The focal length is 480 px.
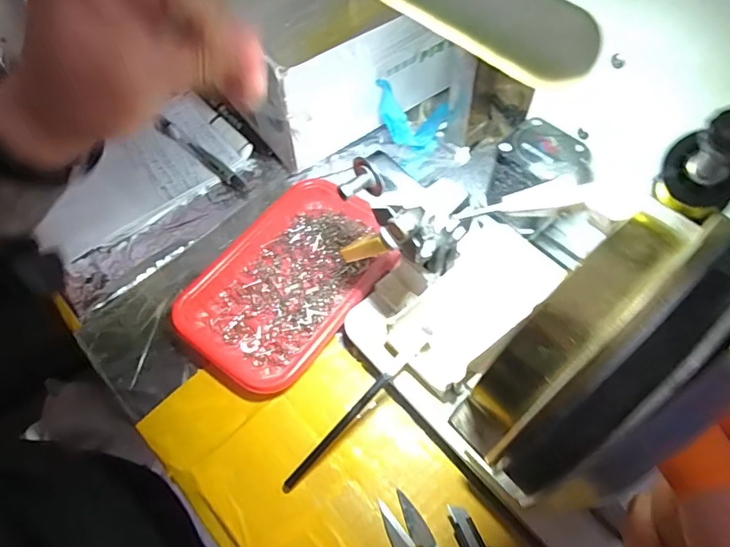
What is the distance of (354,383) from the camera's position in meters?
0.32

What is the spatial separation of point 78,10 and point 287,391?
0.23m

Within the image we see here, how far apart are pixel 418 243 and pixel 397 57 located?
21.5cm

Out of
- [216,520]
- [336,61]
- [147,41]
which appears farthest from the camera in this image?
[336,61]

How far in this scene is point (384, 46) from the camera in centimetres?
36.1

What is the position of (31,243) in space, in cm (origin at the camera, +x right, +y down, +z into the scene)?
(-22.9, -2.1, 32.6)

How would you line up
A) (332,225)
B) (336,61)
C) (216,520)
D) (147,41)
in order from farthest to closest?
(332,225), (336,61), (216,520), (147,41)

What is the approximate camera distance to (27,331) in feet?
1.77

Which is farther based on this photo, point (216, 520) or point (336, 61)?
point (336, 61)

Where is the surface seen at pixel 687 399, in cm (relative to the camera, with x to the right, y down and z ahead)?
(8.5, 3.3, 12.7)

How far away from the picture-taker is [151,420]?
0.32 m

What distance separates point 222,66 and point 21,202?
166mm

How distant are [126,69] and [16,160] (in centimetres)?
10.1

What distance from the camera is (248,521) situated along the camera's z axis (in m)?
0.28

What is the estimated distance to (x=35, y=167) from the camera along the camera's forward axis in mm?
259

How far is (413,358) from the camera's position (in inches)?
12.18

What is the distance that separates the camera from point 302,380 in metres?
0.32

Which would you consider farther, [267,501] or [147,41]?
[267,501]

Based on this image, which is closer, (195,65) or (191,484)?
(195,65)

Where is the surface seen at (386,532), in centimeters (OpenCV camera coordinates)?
(1.2, 15.0, 27.8)

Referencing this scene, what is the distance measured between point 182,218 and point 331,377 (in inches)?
7.83

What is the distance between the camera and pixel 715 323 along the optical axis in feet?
0.40

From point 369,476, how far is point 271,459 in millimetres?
62
